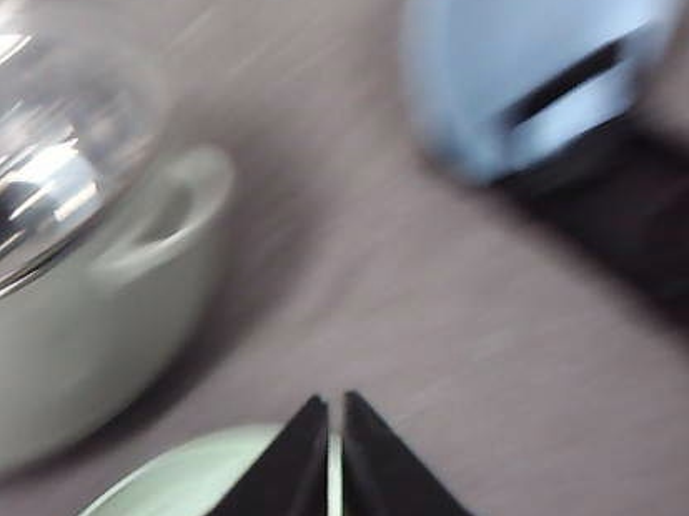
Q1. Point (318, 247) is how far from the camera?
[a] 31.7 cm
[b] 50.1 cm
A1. [b]

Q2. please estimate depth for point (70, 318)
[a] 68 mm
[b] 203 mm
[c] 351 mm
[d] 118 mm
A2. [c]

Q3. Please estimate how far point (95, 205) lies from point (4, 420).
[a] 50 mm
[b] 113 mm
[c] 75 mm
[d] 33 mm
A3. [b]

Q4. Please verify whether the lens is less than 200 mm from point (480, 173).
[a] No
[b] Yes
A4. [a]

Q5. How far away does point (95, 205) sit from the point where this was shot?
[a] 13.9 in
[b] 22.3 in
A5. [a]

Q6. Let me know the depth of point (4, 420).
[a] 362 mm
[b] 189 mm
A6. [a]

